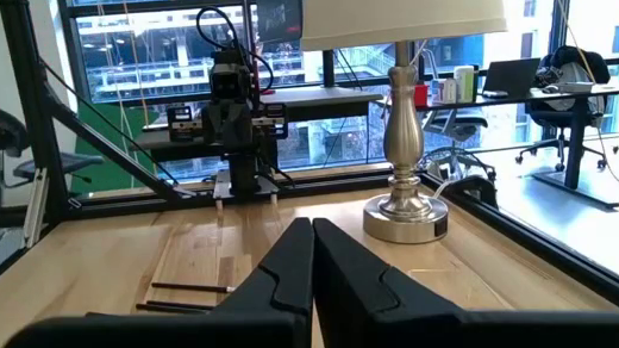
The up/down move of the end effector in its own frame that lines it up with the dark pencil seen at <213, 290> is 250 millimeters down.
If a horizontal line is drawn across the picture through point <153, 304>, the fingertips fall above it.
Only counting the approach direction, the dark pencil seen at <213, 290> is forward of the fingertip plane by 290 millimeters.
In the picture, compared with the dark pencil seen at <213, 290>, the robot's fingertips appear higher.
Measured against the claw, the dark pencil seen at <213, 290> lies left.
